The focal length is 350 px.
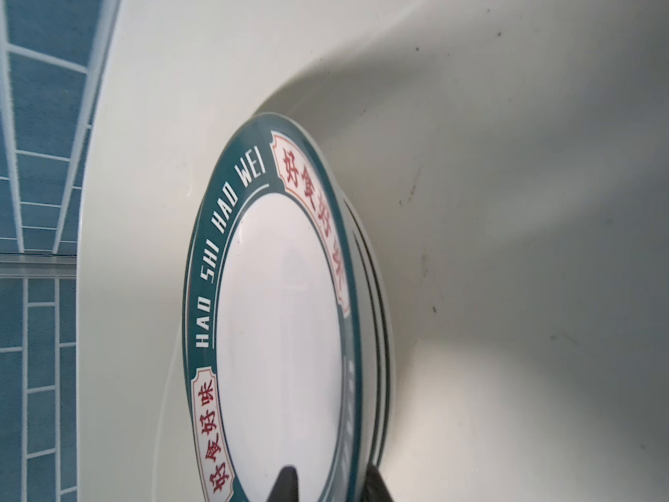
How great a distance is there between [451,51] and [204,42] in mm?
89

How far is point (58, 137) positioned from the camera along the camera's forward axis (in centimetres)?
26.9

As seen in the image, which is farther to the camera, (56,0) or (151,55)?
(56,0)

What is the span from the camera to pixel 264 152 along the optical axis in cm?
14.7

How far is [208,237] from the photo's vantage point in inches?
7.73

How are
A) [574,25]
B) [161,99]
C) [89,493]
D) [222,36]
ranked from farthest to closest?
[89,493] > [161,99] > [222,36] > [574,25]

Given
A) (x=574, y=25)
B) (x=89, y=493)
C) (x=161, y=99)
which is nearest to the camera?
(x=574, y=25)

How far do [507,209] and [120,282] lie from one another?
23.9 centimetres

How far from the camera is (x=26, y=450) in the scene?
0.510 metres

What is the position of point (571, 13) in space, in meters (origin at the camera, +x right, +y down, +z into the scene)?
(0.060, -0.056, 0.097)

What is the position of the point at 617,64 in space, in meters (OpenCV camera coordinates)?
(0.067, -0.041, 0.090)

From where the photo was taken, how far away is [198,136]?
0.188 meters

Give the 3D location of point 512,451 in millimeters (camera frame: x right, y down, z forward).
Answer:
(52, 55, 101)

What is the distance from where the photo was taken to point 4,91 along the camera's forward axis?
0.218 m

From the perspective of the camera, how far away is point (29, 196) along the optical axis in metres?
0.358

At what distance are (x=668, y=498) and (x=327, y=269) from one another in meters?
0.105

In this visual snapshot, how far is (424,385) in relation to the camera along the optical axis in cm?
12.5

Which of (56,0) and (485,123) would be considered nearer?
(485,123)

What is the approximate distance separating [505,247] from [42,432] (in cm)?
72.0

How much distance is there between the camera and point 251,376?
179 mm

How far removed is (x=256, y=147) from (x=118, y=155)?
9.7cm

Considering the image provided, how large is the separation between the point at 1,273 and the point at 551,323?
28.59 inches

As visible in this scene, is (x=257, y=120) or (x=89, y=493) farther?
(x=89, y=493)
